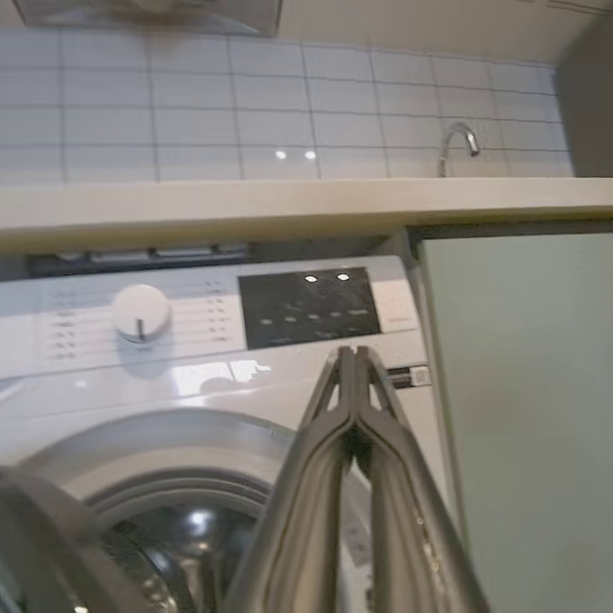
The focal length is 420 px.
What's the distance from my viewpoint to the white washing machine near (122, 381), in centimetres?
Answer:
~38.8 cm.
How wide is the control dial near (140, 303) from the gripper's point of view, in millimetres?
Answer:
~52 mm.
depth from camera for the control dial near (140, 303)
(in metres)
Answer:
~0.395 m.
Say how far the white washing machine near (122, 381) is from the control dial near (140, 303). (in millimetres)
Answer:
~75 mm.
